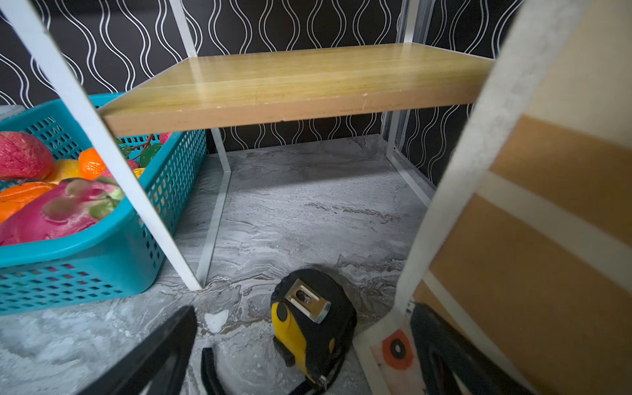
### What distance separates the tape measure at (x=308, y=325) from the camera?
6.3in

### Tell me the distance from the viewpoint to the surface at (x=200, y=372).
6.5in

### Is it more than 20in from the camera to the surface at (x=170, y=163)? Reply YES or NO.
NO

### Please tell me whether the surface at (x=341, y=164) or the surface at (x=389, y=213) is farther from the camera.
the surface at (x=341, y=164)

### Camera-to-surface at (x=92, y=241) range?
5.2in

### which one closer to camera, the surface at (x=274, y=256) or the surface at (x=277, y=65)?
the surface at (x=277, y=65)

